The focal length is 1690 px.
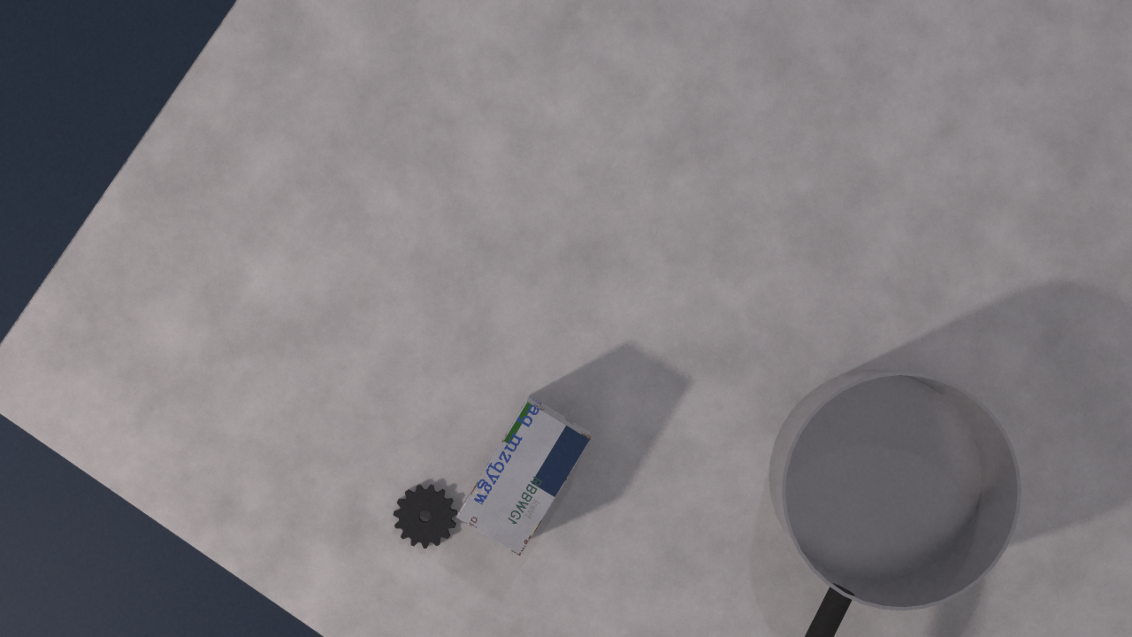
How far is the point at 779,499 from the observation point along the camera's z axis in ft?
4.708

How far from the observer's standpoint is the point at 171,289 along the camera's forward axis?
1.520 meters

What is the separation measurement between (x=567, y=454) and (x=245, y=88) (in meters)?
0.440

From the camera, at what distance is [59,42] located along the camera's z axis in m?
2.150

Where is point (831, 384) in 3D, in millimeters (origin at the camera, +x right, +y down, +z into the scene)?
(233, 58, 1475)

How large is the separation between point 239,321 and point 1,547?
822 millimetres

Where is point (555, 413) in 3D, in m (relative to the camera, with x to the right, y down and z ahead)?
(-0.009, 0.084, 1.493)

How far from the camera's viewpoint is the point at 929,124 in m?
1.518

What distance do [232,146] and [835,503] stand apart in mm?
632

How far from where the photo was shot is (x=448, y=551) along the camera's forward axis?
1523 mm

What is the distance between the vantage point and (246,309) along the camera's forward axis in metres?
1.520

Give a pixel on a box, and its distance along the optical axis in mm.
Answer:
[524, 475], 1443 mm

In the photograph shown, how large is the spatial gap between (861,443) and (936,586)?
0.145 meters

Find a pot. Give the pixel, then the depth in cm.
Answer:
(893, 490), 151.9 cm

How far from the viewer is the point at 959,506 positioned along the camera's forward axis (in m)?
1.519

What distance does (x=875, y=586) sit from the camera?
4.902 feet
